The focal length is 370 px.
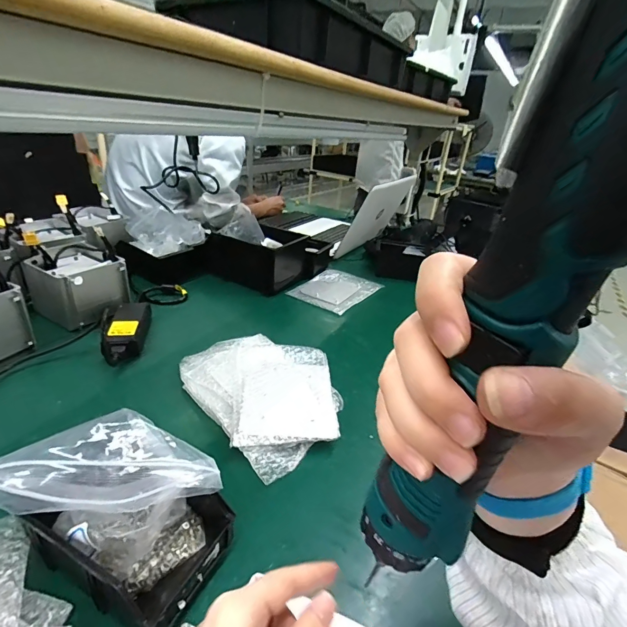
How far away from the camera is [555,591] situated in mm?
196

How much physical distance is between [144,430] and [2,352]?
431 mm

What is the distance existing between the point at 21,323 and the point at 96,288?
0.131 m

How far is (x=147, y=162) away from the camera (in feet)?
3.857

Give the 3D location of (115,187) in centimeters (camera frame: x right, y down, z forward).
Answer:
(-67.5, -43.0, 125.5)

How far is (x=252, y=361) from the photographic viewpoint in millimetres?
578

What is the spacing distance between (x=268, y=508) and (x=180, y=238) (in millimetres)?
692

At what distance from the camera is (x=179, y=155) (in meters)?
1.141

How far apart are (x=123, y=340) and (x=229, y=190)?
773 millimetres

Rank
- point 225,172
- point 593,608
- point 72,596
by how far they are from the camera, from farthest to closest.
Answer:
point 225,172 → point 72,596 → point 593,608

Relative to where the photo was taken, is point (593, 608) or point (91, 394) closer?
point (593, 608)

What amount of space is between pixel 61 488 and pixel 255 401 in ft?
0.872

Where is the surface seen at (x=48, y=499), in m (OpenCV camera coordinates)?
(-0.186, 0.130, 0.257)

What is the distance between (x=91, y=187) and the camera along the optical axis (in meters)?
1.399

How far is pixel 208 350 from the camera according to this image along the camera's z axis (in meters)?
0.641

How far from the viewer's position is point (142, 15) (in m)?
0.287

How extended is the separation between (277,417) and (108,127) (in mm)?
393

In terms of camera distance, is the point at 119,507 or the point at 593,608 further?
the point at 119,507

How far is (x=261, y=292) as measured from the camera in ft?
2.862

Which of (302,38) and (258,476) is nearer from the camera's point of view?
(258,476)

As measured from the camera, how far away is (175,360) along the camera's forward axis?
62.6 cm

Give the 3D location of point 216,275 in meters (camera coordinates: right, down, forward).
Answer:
(-0.239, -0.094, 0.901)

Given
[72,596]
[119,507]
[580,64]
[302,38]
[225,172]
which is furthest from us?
[225,172]
